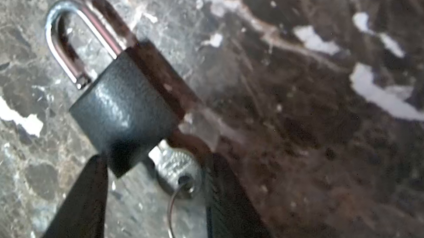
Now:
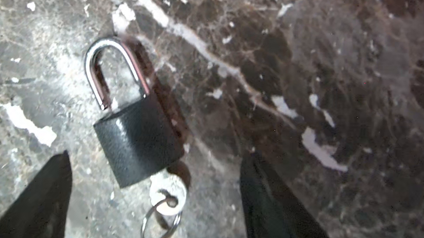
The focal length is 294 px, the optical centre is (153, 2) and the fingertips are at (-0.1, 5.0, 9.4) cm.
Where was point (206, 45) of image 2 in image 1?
out of view
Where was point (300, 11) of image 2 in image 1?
out of view
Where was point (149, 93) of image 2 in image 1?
[120, 56]
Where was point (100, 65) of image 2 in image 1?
[69, 33]
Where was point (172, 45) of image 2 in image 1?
out of view
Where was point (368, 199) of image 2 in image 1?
out of view
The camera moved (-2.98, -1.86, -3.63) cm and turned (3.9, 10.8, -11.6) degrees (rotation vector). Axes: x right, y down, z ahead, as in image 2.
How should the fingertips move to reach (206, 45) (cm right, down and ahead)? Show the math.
Same point in image 1: out of view, so can't triangulate
Depth ~ 13.4 cm
Right of the camera ~ 2.4 cm
Down from the camera ~ 1.8 cm
From the fingertips = (right, down, depth) - fingertips = (2.4, 1.8, 13.4) - (-0.1, 5.0, 9.4) = (2.5, -3.2, 4.0) cm
Between the fingers? no
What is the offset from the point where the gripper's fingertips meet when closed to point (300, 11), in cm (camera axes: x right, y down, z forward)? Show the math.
Same point in image 1: out of view, so can't triangulate
Depth ~ 12.8 cm
Right of the camera = (x - centre x) * depth / focal length = (300 - 153) * 12.8 / 294 = 6.4 cm
Down from the camera = (y - centre y) * depth / focal length = (11 - 2) * 12.8 / 294 = 0.4 cm
From the fingertips = (right, down, depth) - fingertips = (6.4, 0.4, 12.8) - (-0.1, 5.0, 9.4) = (6.5, -4.6, 3.4) cm
Between the fingers? no
